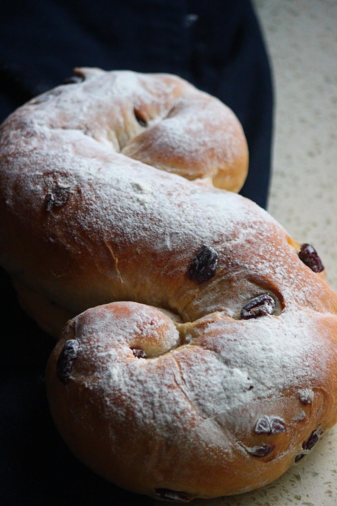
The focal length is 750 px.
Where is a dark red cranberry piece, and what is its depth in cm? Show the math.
Location: (66, 360)
Edges: (61, 380), (73, 339)
Apparent span = sqrt((73 - 61)^2 + (380 - 339)^2) = 43 px
Physical span: about 1.3 cm
Distance = focal length * physical span / apparent span = 750 * 1.3 / 43 = 22.7 cm
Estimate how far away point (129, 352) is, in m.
0.224
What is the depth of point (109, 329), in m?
0.227
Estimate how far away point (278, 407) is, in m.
0.220
